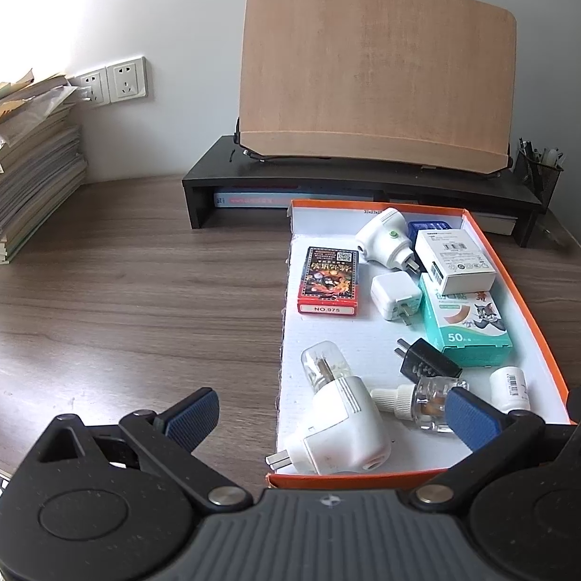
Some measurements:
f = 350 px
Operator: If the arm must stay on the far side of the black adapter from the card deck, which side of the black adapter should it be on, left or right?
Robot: right
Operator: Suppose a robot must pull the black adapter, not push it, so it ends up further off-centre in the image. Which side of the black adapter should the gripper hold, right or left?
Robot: right
